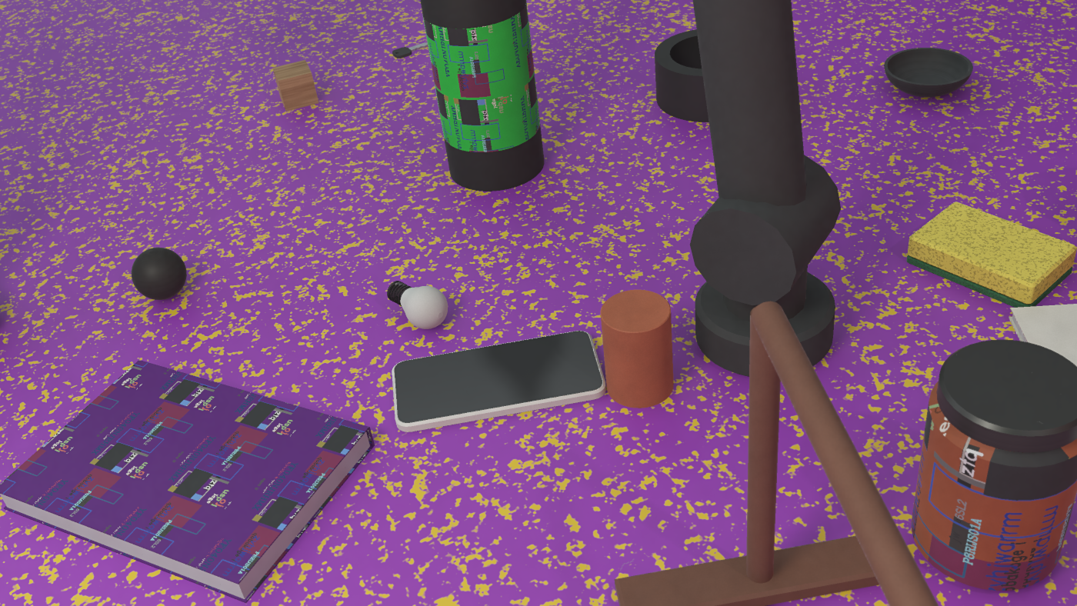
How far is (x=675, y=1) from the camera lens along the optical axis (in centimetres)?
130.0

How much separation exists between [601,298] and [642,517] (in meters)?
0.22

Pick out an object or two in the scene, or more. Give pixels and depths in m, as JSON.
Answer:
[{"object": "bowl", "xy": [928, 71], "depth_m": 1.094}, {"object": "jar", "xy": [998, 464], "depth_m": 0.560}]

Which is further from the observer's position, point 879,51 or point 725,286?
point 879,51

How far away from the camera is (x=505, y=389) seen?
0.78m

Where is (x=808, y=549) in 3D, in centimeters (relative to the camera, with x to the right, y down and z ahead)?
(15.3, 14.0, 64.1)

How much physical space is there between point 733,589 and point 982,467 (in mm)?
149

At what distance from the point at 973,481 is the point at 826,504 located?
121mm

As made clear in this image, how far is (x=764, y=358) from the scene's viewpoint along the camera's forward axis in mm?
528

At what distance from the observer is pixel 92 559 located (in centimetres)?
70.6

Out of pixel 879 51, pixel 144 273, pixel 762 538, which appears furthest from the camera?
pixel 879 51

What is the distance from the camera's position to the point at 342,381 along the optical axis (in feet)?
2.69

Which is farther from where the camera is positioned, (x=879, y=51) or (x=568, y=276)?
(x=879, y=51)

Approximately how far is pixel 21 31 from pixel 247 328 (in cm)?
79.0

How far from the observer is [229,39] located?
4.411 feet

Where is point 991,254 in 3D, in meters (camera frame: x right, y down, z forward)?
(0.329, -0.036, 0.821)

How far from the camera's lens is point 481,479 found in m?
0.73

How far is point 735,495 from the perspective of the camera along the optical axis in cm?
69.4
